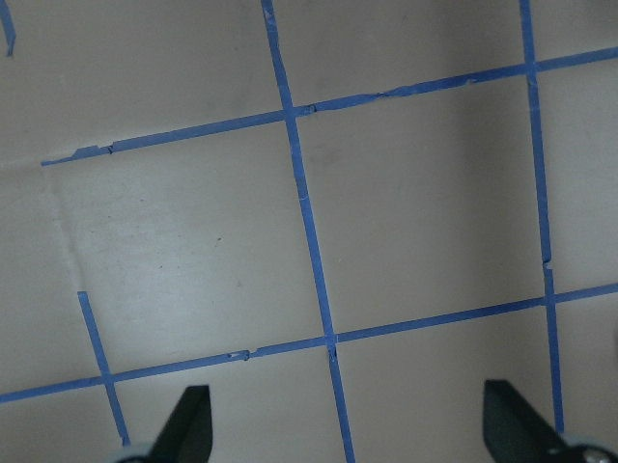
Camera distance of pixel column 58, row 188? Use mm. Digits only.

451

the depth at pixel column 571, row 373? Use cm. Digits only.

49.8

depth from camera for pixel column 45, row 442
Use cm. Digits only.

50.5

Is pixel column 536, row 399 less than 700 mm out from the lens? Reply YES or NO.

YES.

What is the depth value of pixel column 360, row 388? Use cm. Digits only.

49.7

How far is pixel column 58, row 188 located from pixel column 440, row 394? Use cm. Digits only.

46.1

